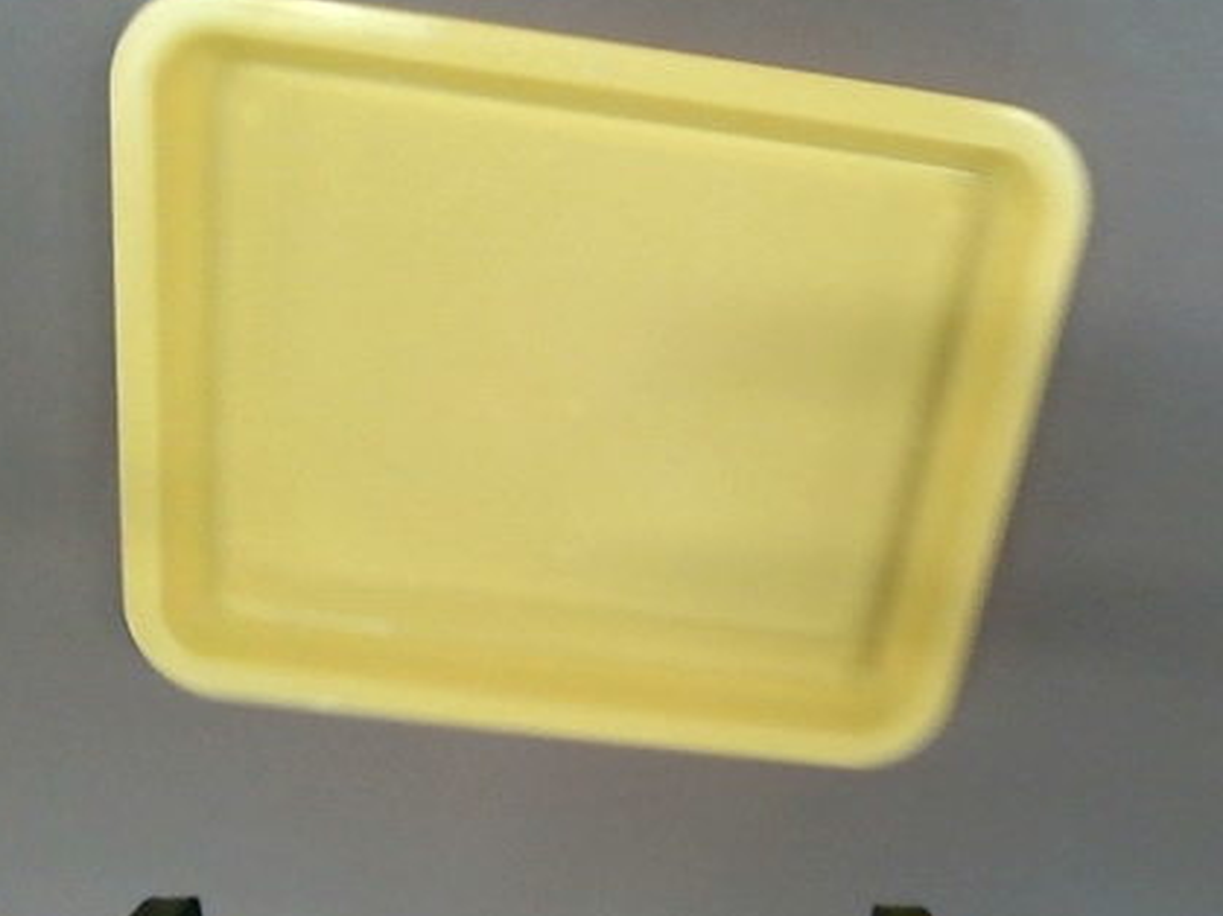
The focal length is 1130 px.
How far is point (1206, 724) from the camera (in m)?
0.502
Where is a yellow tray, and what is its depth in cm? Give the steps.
Location: (582, 383)
Opposite edges: (117, 326), (1019, 456)
Size in the image = sqrt((1019 - 117)**2 + (456 - 326)**2) = 911 px
Physical size ~ 33.7 cm
Distance = focal length * physical size / size in the image = 1130 * 33.7 / 911 = 41.8 cm
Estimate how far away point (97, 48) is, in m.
0.392
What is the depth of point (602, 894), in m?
0.533
